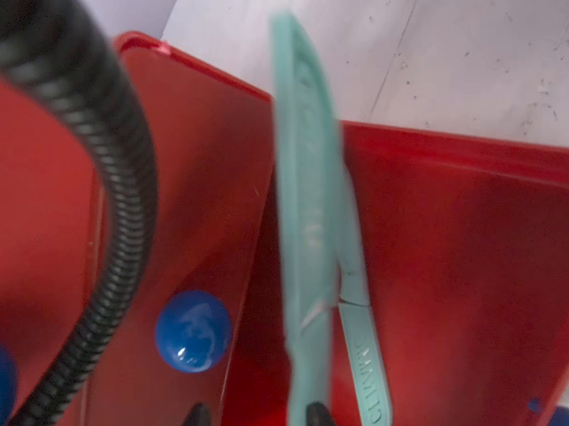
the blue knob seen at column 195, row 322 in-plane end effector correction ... 2 cm to the left, 2 cm up
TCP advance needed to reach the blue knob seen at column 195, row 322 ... 2 cm
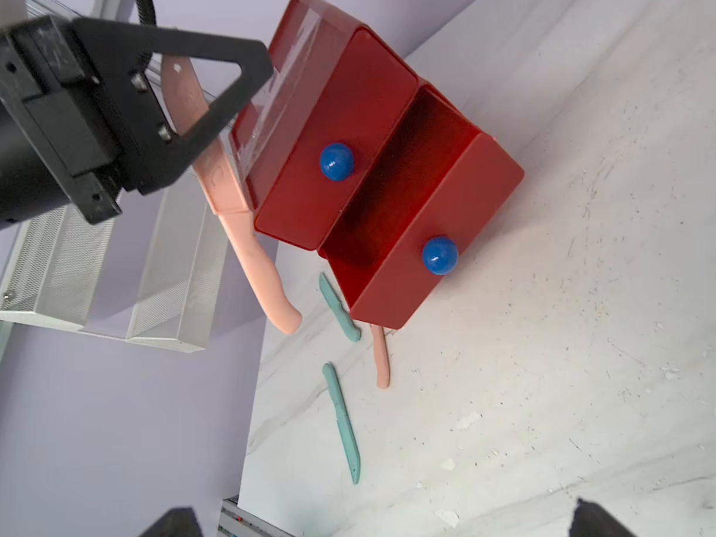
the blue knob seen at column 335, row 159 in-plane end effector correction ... 4 cm to the left, 4 cm up
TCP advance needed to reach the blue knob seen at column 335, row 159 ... 29 cm
